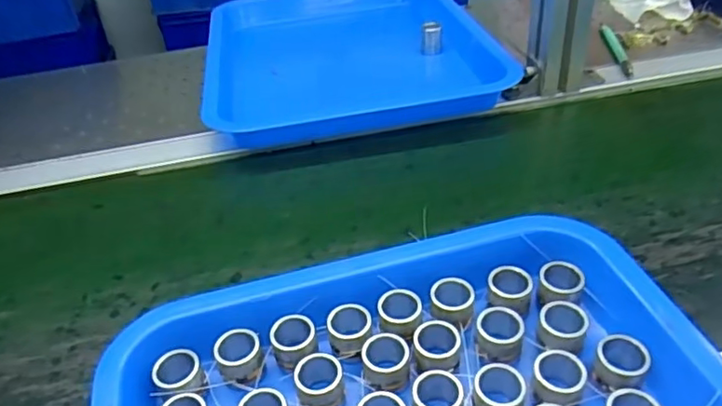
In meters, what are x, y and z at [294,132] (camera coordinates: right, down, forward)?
(-0.061, -0.065, 0.541)

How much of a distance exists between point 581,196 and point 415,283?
185 mm

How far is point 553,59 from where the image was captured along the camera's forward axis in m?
0.55

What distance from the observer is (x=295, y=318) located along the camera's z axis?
33.4cm

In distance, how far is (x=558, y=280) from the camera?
0.35m

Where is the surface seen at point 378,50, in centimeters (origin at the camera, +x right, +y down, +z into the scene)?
(2.1, -18.4, 71.0)

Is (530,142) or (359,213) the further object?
(530,142)

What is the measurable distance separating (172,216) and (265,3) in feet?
1.40

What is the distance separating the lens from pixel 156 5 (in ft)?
5.14

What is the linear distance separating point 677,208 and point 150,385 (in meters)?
0.38

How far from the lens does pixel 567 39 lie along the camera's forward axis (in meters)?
0.54

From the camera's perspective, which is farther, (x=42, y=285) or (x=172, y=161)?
(x=172, y=161)

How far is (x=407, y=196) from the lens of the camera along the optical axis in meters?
0.47

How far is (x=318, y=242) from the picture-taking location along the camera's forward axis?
1.423 feet

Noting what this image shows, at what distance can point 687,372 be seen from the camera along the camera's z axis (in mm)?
291

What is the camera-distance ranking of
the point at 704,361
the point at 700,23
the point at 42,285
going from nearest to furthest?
the point at 704,361 < the point at 42,285 < the point at 700,23

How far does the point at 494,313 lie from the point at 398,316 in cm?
5.3

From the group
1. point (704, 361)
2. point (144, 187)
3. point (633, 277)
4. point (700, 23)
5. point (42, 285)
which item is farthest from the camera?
point (700, 23)

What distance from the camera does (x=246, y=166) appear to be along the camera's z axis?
0.52m

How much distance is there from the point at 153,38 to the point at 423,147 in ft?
5.58

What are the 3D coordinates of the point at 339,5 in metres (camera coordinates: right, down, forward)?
(-0.029, -0.269, 0.797)

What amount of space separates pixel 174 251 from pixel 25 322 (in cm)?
10.6

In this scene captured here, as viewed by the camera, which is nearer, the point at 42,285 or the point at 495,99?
the point at 42,285
